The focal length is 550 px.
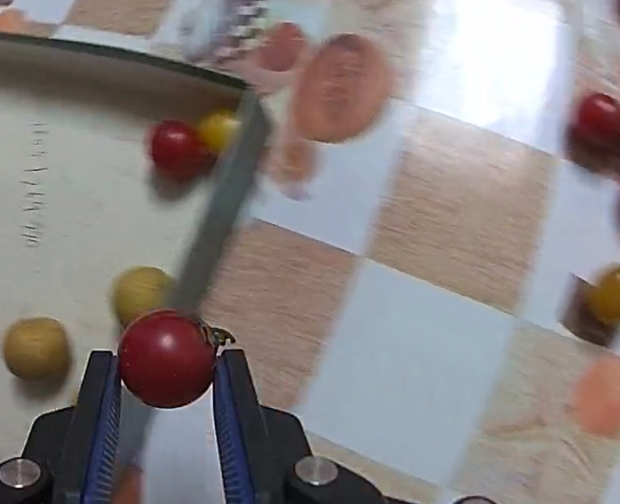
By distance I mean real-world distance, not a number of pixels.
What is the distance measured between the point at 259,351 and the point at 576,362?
0.12 meters

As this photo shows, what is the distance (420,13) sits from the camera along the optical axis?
22.5 cm

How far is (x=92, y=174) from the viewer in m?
0.22

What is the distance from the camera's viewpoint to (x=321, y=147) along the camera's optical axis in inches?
8.56

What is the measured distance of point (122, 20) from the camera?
0.25 m

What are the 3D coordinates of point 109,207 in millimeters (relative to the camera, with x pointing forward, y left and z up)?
(219, 84, 19)

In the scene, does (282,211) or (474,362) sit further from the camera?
(282,211)

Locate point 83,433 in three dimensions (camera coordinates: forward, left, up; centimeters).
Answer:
(8.1, 3.6, -3.0)

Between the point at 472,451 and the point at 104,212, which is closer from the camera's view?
the point at 472,451

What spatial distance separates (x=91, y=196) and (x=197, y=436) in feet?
0.37

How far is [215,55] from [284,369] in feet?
0.46

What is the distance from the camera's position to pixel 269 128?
0.707 ft

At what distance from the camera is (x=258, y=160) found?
8.47 inches

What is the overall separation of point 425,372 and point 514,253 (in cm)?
5.5

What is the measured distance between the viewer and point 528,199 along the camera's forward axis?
7.94 inches

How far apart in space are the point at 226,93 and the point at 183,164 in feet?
0.11

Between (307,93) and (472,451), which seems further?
(307,93)

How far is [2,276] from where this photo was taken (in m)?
0.22

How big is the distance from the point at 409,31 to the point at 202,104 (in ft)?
0.32

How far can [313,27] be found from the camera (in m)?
0.23

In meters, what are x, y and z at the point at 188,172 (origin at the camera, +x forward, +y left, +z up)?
(0.214, 0.048, 0.032)
